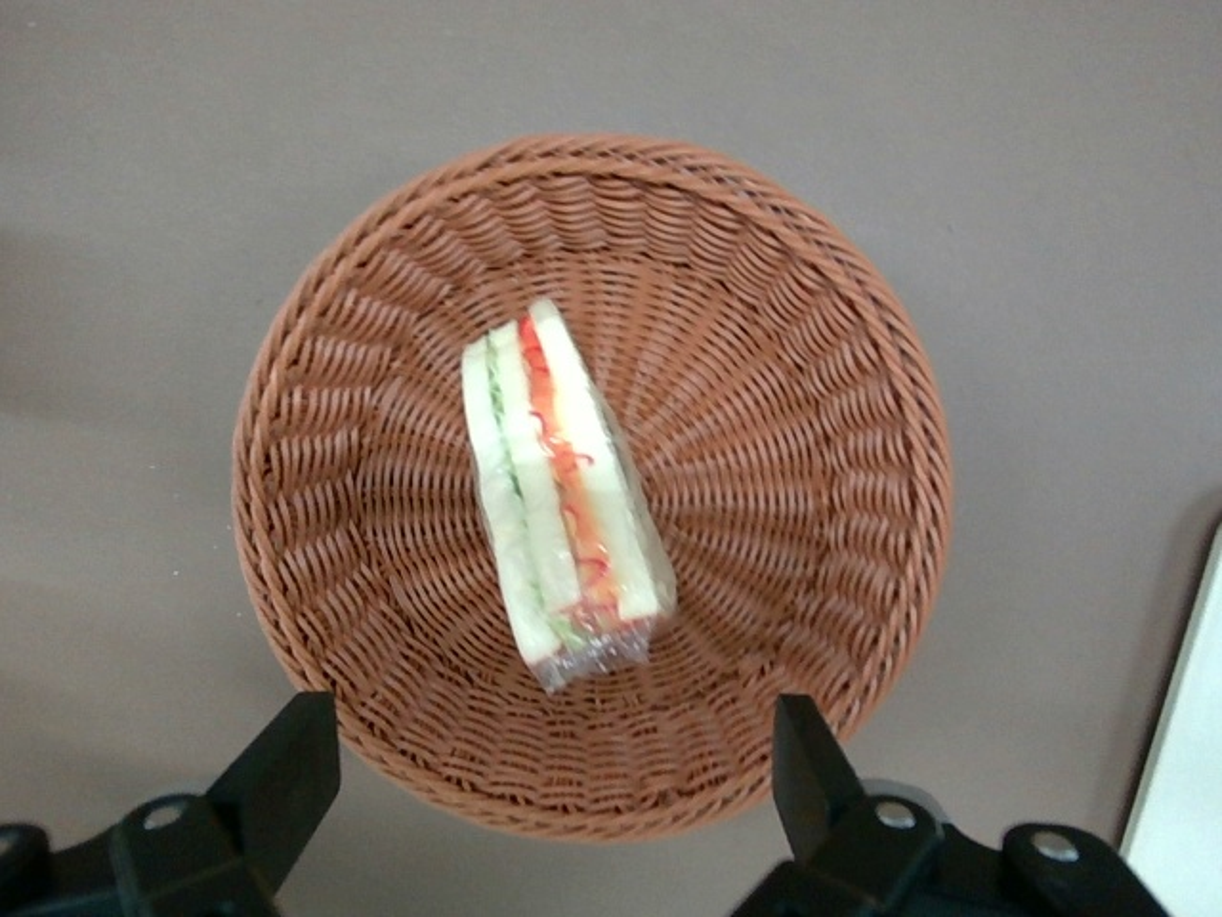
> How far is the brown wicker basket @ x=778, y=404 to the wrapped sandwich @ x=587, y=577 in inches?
5.6 in.
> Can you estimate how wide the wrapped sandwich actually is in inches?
2.1 in.
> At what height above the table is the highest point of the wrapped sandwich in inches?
5.2 in.
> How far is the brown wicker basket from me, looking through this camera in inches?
13.1 in.
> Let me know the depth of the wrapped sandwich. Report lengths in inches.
9.2 in.
